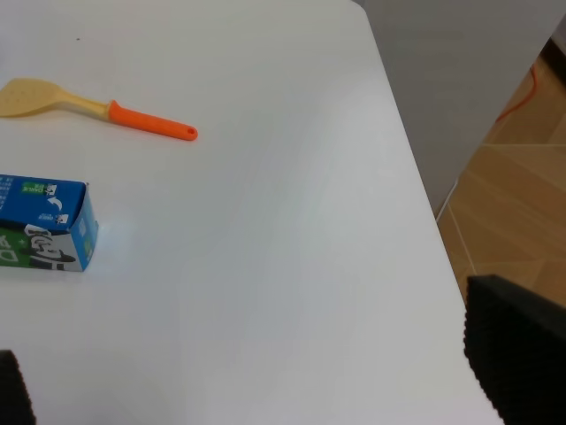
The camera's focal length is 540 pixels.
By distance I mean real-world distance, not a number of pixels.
1. How long would a straight line from the point at [431, 355] to the point at [266, 266] be?
14.1 cm
2. Tell me the distance from the camera to the point at [144, 158].
47.9 cm
3. which one closer to camera, the point at [118, 77] or the point at [266, 266]?
The point at [266, 266]
4. What's the length of the vector from the point at [338, 195] to the point at [118, 77]?
24.9 cm
5. Looking at this photo, what's the depth of the point at [125, 393]?
35.2 cm
6. Taking depth into account, what's the distance between the point at [76, 263] and the point at [125, 393]?
10.0 cm
